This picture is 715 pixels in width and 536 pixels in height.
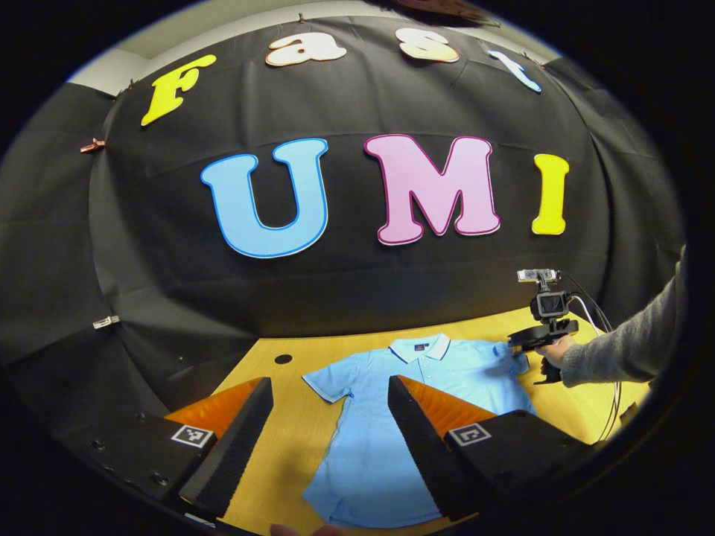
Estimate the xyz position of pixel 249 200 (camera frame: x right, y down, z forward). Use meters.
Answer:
(-0.269, -0.196, 0.535)

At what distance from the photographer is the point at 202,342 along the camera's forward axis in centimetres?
66.1

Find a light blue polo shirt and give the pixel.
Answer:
[368, 454]

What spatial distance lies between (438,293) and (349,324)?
0.28m

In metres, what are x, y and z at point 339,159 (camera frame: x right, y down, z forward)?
(-0.036, -0.301, 0.526)

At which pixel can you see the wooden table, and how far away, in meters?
(293, 446), 0.313 meters

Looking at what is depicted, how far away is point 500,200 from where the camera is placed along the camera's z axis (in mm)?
566

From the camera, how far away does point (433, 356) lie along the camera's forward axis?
559 millimetres

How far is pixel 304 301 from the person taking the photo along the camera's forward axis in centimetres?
65.7

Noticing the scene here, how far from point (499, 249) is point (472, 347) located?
0.32 m

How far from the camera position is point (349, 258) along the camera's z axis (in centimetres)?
61.1

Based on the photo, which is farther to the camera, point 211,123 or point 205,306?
point 205,306

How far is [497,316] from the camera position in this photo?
0.69m

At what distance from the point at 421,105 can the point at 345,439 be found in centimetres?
88.8

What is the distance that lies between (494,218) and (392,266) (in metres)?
0.34

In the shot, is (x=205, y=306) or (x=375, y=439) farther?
(x=205, y=306)

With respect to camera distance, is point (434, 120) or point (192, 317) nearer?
point (434, 120)

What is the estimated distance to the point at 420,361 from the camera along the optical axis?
0.56 metres

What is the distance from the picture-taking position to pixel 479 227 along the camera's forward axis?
590 mm
